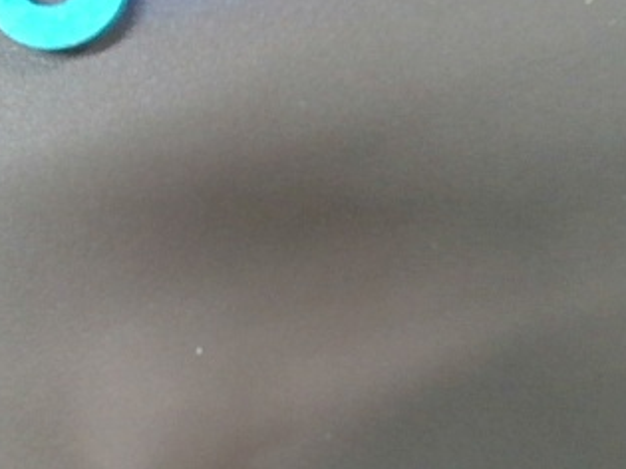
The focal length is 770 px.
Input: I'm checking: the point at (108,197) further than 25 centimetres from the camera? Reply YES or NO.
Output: NO
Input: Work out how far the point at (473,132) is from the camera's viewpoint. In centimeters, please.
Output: Depth: 14.5 centimetres.
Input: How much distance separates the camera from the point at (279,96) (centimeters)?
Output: Maybe 13.8 centimetres.
